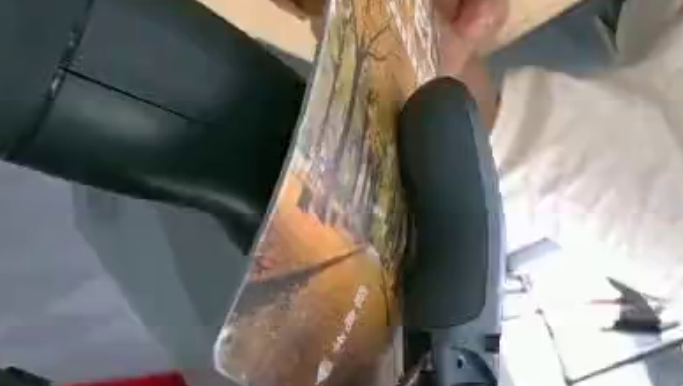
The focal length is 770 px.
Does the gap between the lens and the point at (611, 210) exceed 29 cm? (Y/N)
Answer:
Y
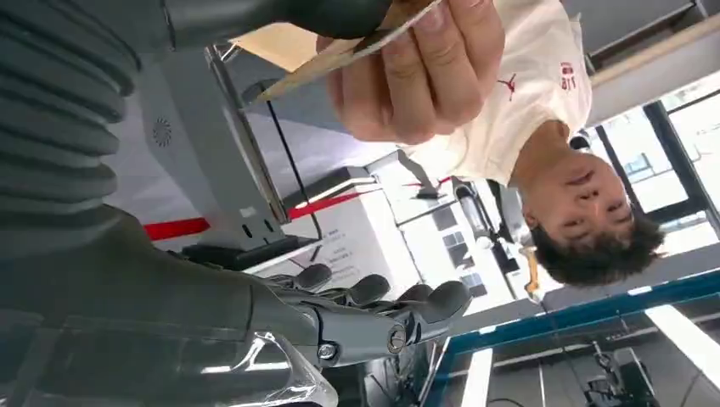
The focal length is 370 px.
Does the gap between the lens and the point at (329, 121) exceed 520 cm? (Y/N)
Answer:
N
